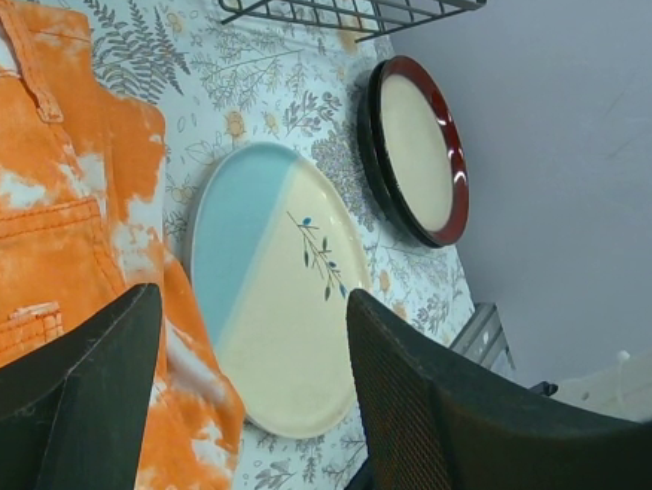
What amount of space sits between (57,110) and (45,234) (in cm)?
5.5

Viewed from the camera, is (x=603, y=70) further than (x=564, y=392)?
Yes

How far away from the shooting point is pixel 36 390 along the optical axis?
0.078 meters

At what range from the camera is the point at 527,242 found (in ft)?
2.396

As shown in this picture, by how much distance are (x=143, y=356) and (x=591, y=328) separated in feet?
2.303

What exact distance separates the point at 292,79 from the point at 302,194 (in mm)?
107

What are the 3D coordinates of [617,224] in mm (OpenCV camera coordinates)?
(318, -23, 680)

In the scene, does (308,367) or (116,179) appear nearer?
(116,179)

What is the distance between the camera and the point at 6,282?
0.219m

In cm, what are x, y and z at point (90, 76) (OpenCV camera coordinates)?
(-11.9, -8.5, 28.0)

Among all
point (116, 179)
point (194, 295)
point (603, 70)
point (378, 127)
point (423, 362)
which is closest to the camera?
point (423, 362)

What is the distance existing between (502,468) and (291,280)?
368 millimetres

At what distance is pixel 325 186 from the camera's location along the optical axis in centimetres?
47.8

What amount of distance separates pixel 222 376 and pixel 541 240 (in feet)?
1.694

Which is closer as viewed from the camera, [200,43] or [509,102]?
[200,43]

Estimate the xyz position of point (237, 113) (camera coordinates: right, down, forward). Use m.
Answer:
(-0.065, -0.096, 0.420)

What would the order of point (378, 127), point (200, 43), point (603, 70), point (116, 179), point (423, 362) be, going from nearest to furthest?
point (423, 362) < point (116, 179) < point (200, 43) < point (378, 127) < point (603, 70)

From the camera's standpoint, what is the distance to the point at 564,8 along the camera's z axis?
63.7 centimetres

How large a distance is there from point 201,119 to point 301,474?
0.251 m

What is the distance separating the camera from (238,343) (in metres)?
0.364

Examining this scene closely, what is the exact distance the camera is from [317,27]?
547 mm

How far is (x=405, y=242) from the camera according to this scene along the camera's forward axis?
24.10 inches

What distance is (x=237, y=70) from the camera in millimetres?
430
